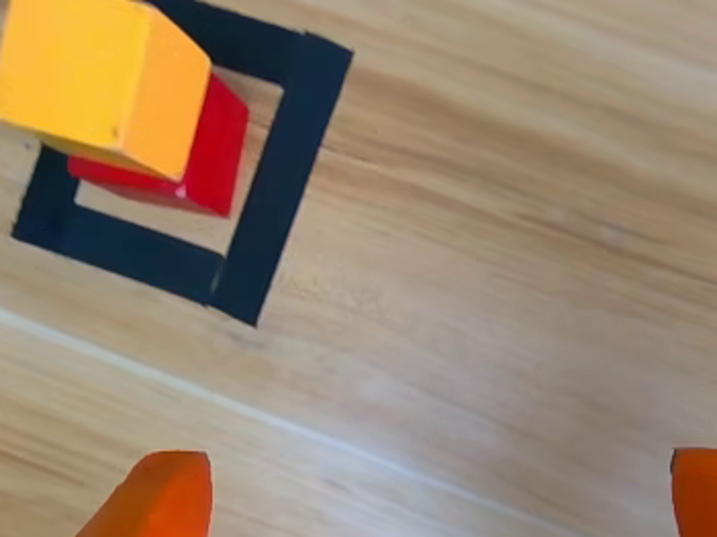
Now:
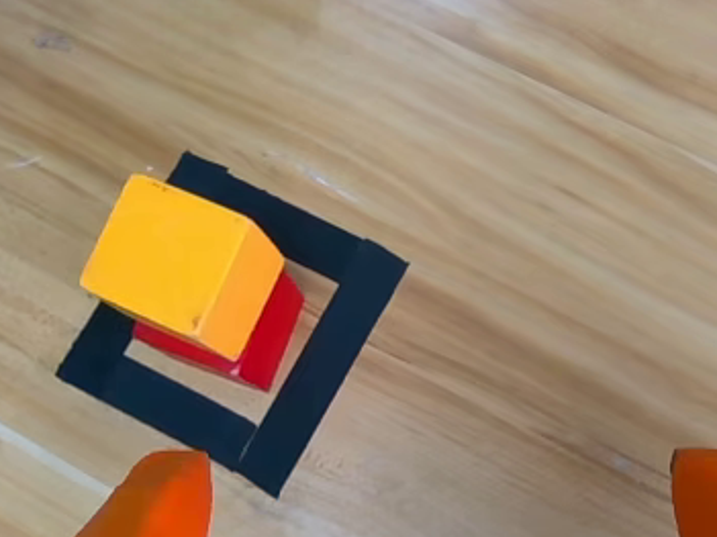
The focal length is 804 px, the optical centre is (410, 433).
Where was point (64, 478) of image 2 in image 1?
[41, 341]
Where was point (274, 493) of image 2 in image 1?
[252, 322]
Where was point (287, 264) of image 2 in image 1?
[219, 70]
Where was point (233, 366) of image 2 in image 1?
[178, 186]
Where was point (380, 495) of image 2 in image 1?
[361, 307]
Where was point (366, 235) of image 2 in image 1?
[304, 28]
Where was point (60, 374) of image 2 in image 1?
[15, 235]
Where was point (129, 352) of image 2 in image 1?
[80, 199]
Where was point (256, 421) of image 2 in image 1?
[222, 251]
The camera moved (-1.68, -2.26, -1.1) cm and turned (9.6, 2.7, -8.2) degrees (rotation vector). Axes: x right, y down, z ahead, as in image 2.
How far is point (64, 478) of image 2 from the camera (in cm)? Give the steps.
Same point in image 1: (41, 341)
Lens distortion: small
With the camera's turn undone = (41, 341) rotated by (-9.6, -2.7, 8.2) degrees = (6, 420)
Parallax in x = 6 - 64 = -58 px
Pixels from centre = 6 - 410 = -404 px
Depth = (focal length * move right - pixels from centre * move ahead) / parallax = (804 * (-1.68) - (-404) * (-1.1)) / (-58) = (-1350.72 - 444.4) / (-58) = -1795.12 / (-58) = 31.0 cm
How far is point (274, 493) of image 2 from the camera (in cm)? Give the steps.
Same point in image 1: (252, 322)
Lens distortion: small
With the camera's turn undone = (252, 322) rotated by (-9.6, -2.7, 8.2) degrees = (222, 433)
Parallax in y = 433 - 493 = -60 px
Pixels from centre = 433 - 433 = 0 px
Depth = (focal length * move down - pixels from centre * move ahead) / parallax = (804 * (-2.26) - 0 * (-1.1)) / (-60) = (-1817.04 - 0) / (-60) = -1817.04 / (-60) = 30.3 cm
